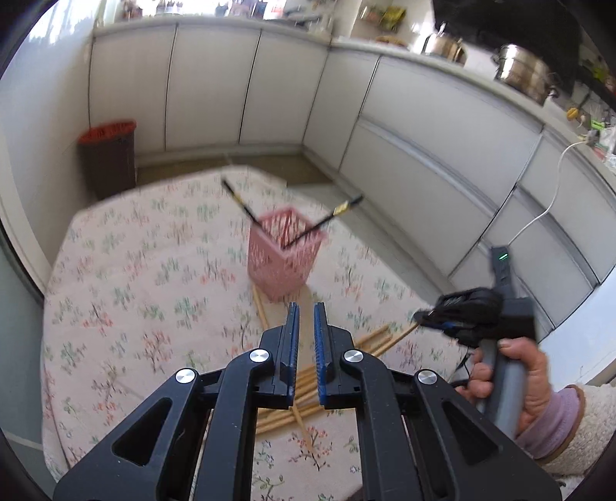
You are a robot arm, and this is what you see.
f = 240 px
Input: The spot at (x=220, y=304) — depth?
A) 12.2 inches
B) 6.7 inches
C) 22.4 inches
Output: A)
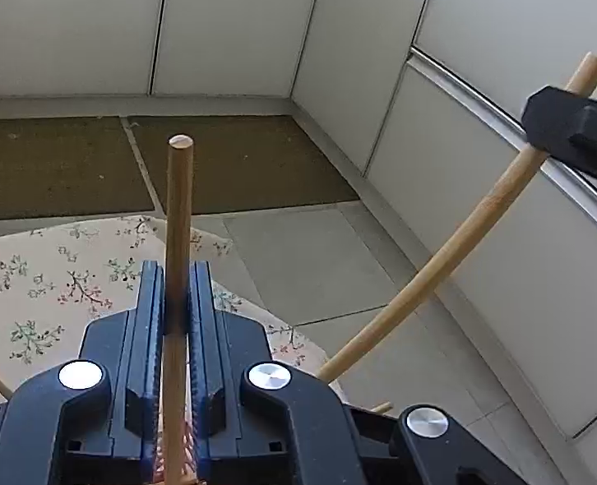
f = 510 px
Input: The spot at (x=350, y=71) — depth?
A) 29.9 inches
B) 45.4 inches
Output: B)
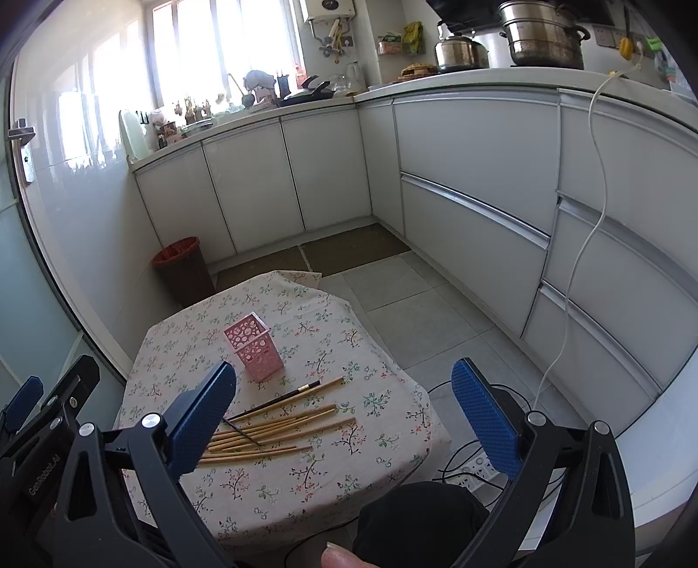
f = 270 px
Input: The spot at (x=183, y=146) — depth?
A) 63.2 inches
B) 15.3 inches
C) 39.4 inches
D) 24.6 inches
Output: C)
